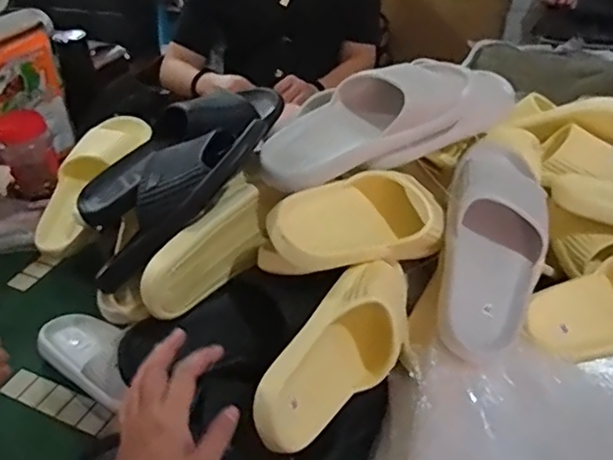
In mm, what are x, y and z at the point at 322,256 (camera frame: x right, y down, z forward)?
(15, 25, 566)

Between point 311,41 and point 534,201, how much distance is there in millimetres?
802

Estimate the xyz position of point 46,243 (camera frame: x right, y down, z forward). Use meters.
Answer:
(-0.375, 0.020, 0.834)

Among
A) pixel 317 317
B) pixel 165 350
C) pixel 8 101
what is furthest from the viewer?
pixel 8 101

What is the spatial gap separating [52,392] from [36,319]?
0.339ft

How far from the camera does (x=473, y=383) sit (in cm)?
55.8

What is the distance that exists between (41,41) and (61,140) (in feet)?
0.569

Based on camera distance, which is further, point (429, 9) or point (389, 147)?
point (429, 9)

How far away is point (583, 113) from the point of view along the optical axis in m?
0.826

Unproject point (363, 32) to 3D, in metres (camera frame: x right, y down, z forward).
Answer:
(0.122, -0.428, 1.307)

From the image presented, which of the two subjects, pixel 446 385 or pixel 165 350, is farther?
pixel 446 385

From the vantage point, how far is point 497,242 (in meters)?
0.611

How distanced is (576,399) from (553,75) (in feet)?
3.110

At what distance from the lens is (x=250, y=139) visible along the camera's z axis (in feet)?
1.873

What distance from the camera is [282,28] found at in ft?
4.289

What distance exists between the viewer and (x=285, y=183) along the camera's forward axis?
24.05 inches

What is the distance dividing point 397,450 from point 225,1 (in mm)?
1085

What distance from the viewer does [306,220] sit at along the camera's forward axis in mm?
572

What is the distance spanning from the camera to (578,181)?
75.9 cm

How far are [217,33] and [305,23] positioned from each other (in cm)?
19.8

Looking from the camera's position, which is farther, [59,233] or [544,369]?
[59,233]

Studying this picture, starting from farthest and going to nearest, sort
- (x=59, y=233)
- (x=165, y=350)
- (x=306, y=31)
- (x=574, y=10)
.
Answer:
(x=574, y=10) → (x=306, y=31) → (x=59, y=233) → (x=165, y=350)

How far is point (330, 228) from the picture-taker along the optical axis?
23.00 inches
